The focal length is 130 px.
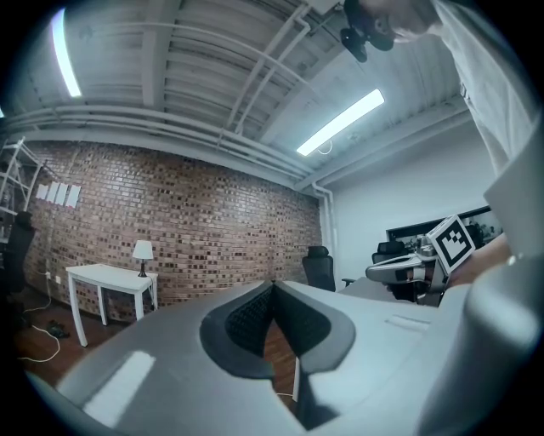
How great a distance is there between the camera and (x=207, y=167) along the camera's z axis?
178.7 centimetres

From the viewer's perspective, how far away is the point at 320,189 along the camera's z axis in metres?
2.462

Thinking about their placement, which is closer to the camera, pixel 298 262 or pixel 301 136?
pixel 301 136

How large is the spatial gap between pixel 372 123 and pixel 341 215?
1853 mm

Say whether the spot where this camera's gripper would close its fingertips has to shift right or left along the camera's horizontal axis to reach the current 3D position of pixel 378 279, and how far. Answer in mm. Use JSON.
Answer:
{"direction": "right", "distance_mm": 171}

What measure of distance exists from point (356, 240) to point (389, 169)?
1.487 meters

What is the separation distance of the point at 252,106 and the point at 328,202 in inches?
91.72

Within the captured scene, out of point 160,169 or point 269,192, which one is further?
point 269,192

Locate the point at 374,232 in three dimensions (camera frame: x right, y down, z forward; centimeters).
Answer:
(181.5, 27.1, 196.0)

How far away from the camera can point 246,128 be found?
73.52 inches

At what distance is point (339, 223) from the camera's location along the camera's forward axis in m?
2.552

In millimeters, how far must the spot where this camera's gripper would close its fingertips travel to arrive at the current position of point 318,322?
55

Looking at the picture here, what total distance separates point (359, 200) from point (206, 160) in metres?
2.851

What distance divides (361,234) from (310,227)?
1.059 m

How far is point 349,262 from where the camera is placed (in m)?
2.227

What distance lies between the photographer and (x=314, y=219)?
115.09 inches

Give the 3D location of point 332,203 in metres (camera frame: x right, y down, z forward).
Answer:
(1.243, -0.292, 2.550)

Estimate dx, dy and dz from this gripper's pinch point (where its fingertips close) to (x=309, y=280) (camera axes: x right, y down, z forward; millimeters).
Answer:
(493, 816, 1530)

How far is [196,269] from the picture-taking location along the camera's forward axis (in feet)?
4.661

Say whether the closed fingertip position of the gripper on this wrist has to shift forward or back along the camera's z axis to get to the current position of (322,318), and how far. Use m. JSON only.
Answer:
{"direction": "back", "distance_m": 0.053}

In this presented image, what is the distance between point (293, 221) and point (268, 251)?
825mm

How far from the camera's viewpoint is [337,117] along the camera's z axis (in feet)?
3.623

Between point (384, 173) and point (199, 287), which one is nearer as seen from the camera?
point (199, 287)

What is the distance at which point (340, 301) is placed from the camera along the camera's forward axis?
63 mm

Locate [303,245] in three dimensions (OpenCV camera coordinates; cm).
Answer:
(61.6, 56.6, 253.9)
